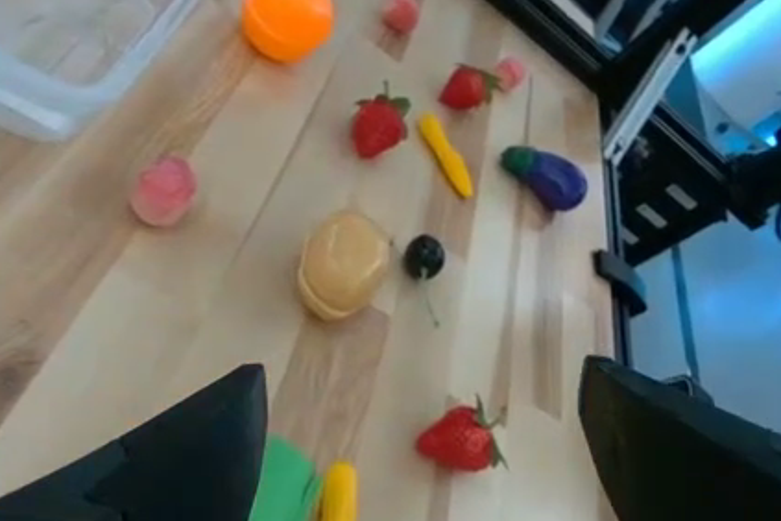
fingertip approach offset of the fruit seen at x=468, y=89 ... 0.389 m
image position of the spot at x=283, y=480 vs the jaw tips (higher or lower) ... lower
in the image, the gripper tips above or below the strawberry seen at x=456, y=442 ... above
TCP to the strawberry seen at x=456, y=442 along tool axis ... 0.146 m
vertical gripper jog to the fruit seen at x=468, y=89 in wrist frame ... up 0.039 m
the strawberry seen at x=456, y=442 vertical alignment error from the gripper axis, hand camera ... down 0.113 m
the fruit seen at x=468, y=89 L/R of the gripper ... right
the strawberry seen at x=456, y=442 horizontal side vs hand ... right
